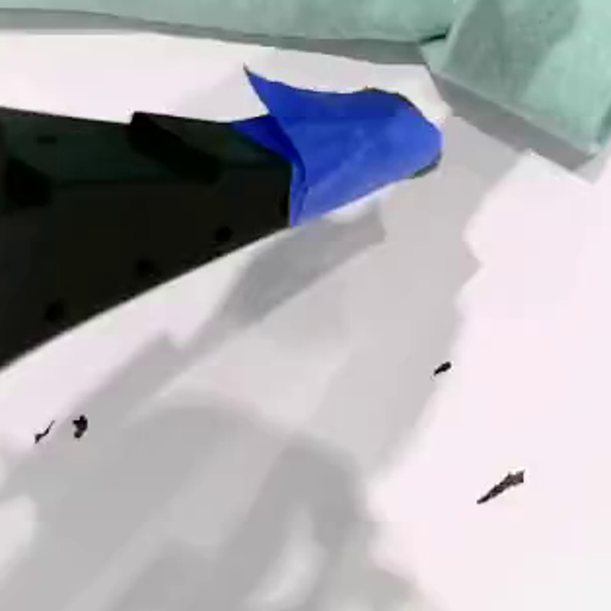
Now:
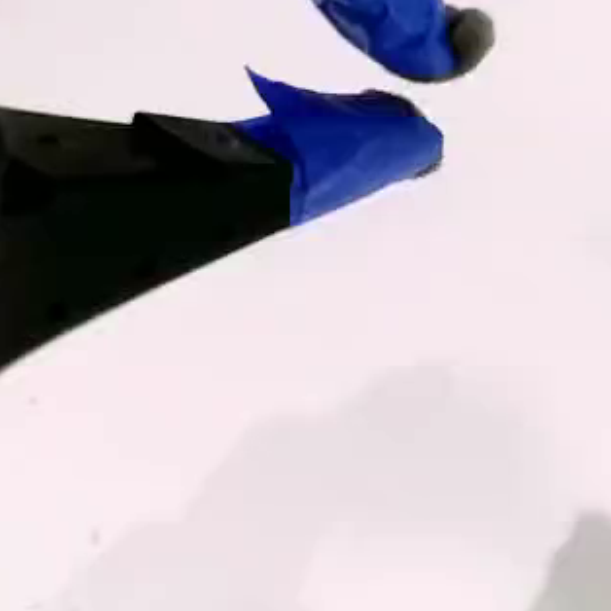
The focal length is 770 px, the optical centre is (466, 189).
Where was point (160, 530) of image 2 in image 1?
out of view
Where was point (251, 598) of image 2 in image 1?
out of view
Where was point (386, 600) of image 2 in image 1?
out of view
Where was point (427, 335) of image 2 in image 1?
out of view
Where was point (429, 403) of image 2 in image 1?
out of view
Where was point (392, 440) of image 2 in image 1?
out of view
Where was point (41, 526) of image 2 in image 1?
out of view
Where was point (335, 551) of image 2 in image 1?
out of view
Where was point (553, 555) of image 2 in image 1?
out of view
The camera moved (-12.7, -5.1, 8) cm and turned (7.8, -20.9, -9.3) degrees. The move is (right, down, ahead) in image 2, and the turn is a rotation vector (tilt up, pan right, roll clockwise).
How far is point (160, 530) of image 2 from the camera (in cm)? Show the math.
Match in image 1: out of view, so can't triangulate
Depth ≈ 20.9 cm
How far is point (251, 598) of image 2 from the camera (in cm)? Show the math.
Match in image 1: out of view, so can't triangulate
Depth ≈ 18.0 cm
